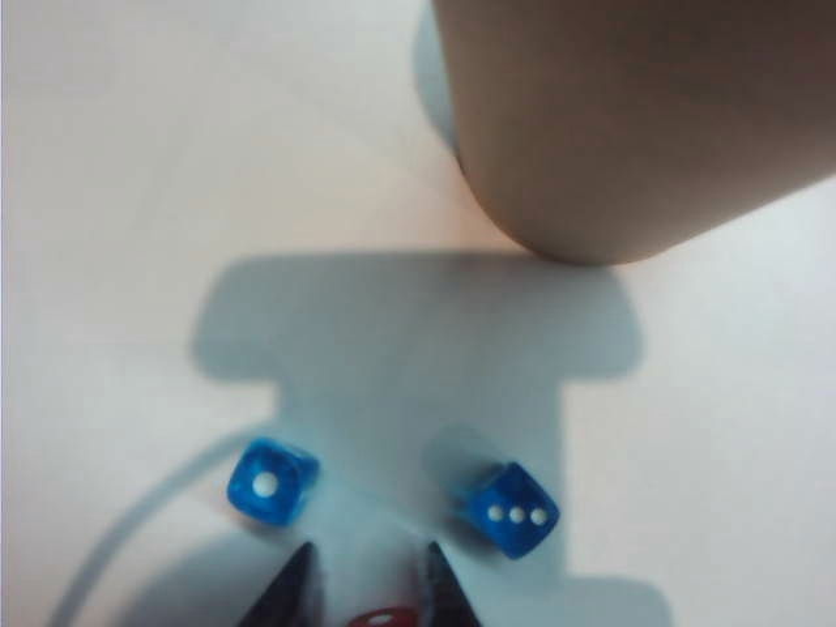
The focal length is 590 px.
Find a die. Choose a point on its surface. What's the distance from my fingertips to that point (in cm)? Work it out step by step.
Where the fingertips would meet: at (370, 543), depth: about 9.6 cm
Die: at (274, 476), depth: about 9.9 cm
Forward = object depth - fingertip depth = 9.9 - 9.6 = 0.3 cm
Right of the fingertips: about -1.6 cm
Down from the fingertips: about -1.0 cm
Total distance = sqrt(forward^2 + right^2 + down^2) = sqrt(0.3^2 + (-1.6)^2 + (-1.0)^2) = 1.9 cm
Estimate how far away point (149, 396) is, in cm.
11.3
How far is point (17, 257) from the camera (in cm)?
11.8
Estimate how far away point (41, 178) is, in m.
0.121
